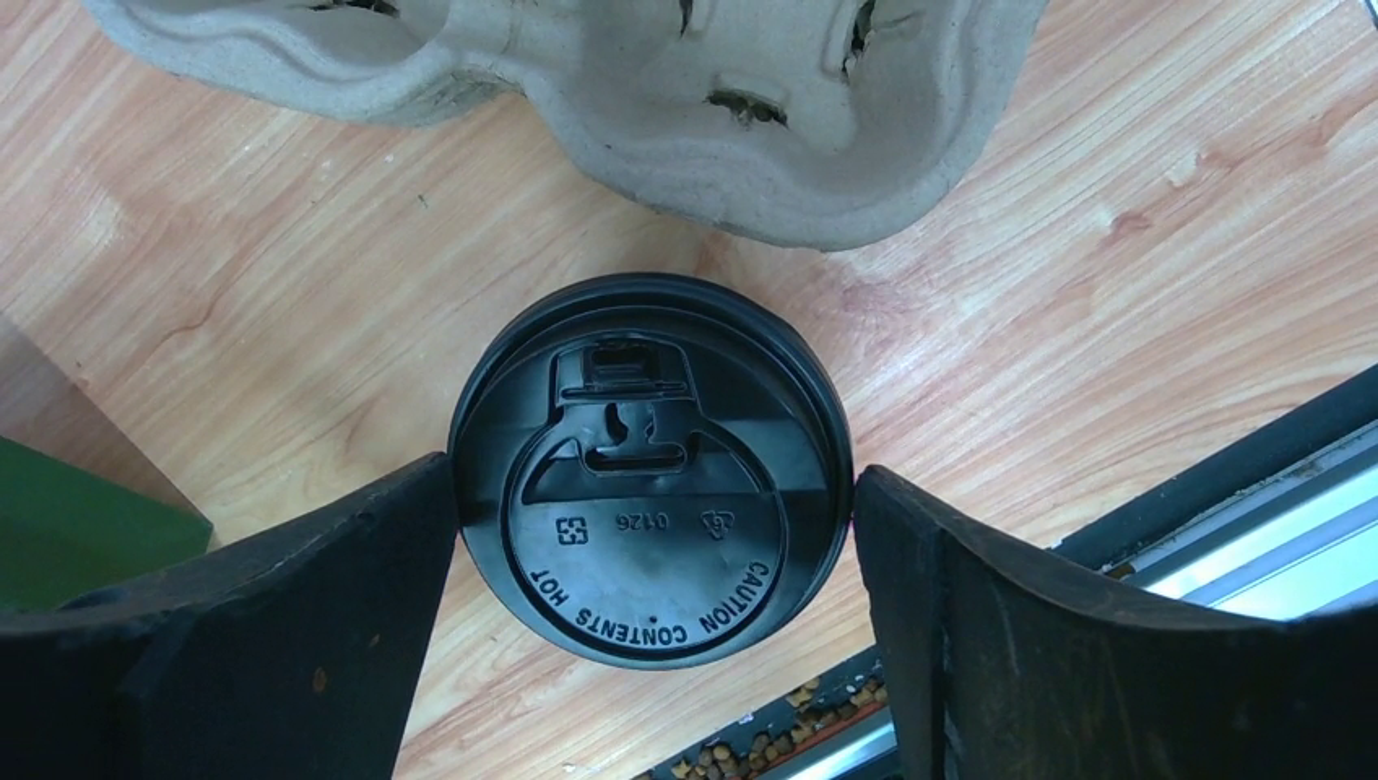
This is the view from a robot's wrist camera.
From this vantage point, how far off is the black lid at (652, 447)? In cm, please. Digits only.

14.1

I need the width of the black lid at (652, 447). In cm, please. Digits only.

8.2

